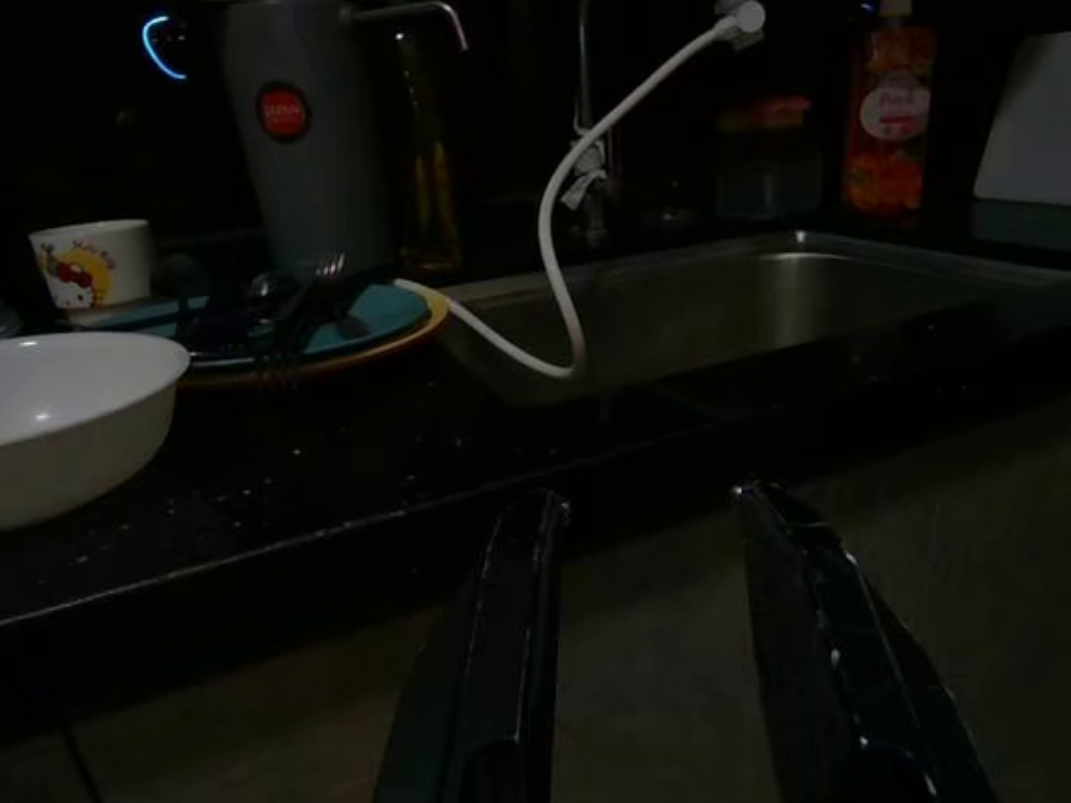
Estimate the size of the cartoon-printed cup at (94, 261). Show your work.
True size ≈ 6.8 cm
Opposite edges: (89, 222), (101, 306)
Size in pixels = √((101 − 89)² + (306 − 222)²) = 85 px
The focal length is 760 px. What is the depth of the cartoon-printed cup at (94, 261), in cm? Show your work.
Depth = focal length × true size / size in pixels = 760 × 6.8 / 85 = 60.8 cm
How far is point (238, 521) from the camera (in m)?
0.312
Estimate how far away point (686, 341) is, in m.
0.913
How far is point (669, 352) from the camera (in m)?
0.908
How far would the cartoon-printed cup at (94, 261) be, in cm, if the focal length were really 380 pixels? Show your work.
Depth = focal length × true size / size in pixels = 380 × 6.8 / 85 = 30.4 cm
